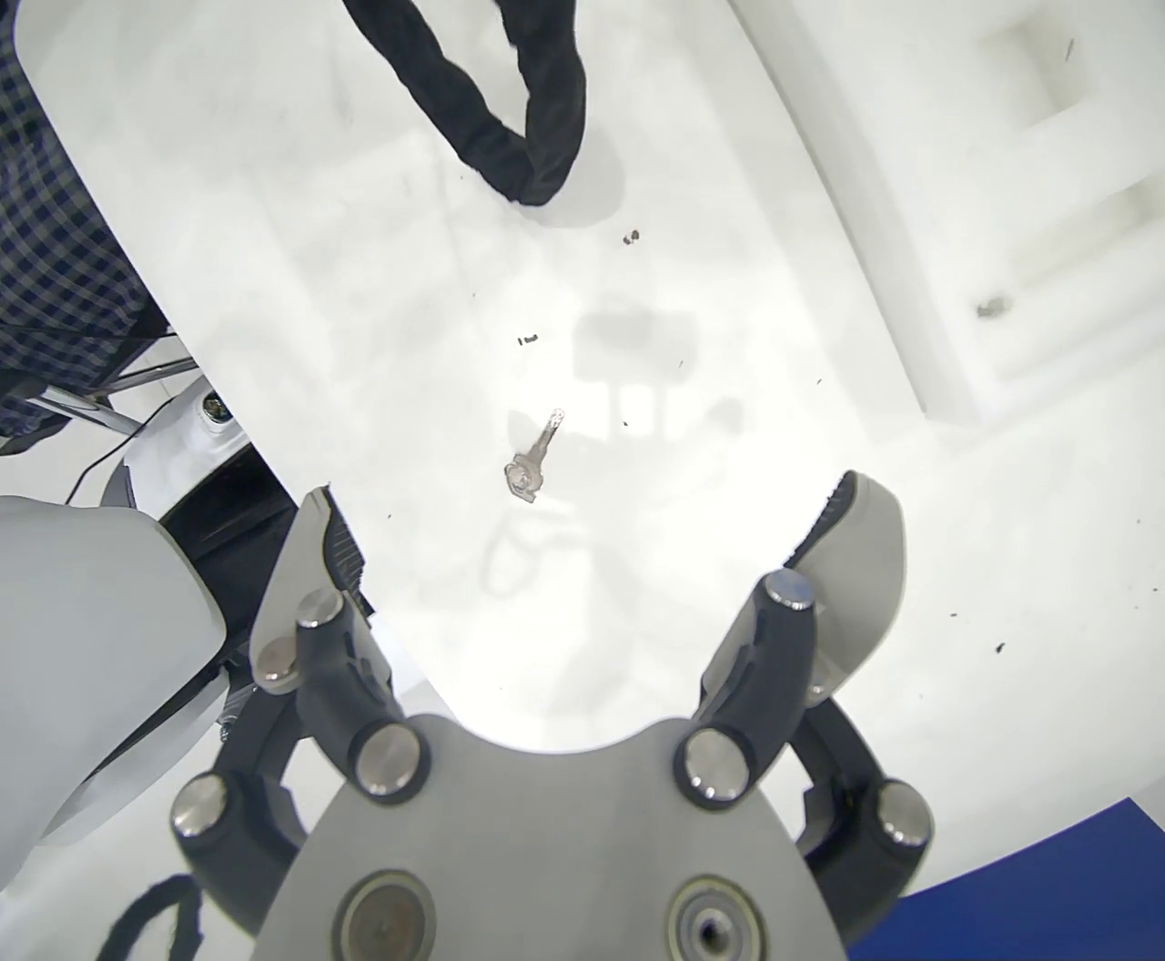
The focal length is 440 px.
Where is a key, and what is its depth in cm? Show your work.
Position in the image: (531, 460)
Edge pixels: (514, 494), (557, 409)
Size in the image = sqrt((557 - 514)^2 + (494 - 409)^2) = 95 px
Actual size ≈ 6.3 cm
Depth = focal length * actual size / size in the image = 440 * 6.3 / 95 = 29.2 cm
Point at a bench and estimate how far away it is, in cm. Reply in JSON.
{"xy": [365, 228], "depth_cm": 26.6}
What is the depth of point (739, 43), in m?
0.210
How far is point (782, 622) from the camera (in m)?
0.074
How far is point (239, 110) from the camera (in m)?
0.262
